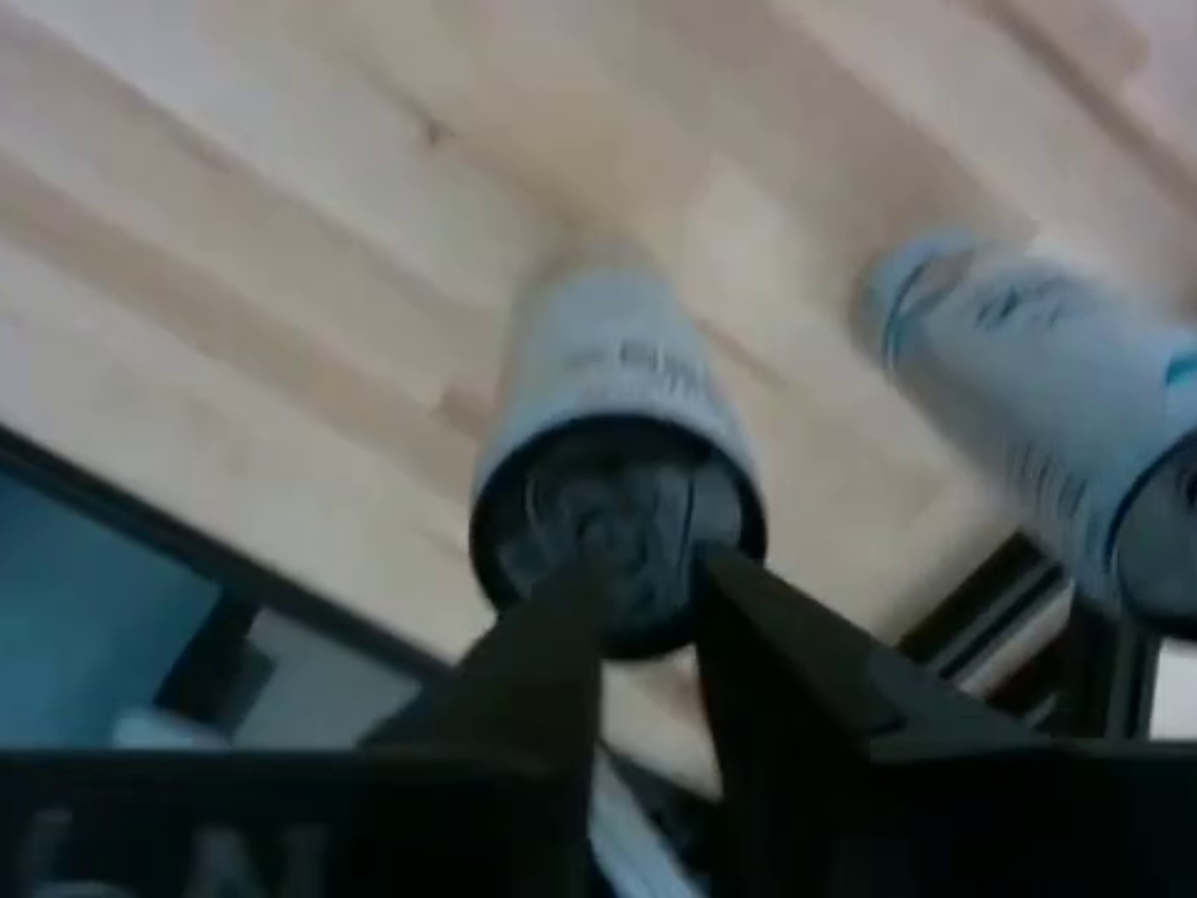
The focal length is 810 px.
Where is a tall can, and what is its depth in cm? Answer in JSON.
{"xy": [1175, 447], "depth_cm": 14.3}
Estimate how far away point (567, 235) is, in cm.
28.0
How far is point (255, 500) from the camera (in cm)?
32.5
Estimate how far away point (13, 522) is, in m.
0.52
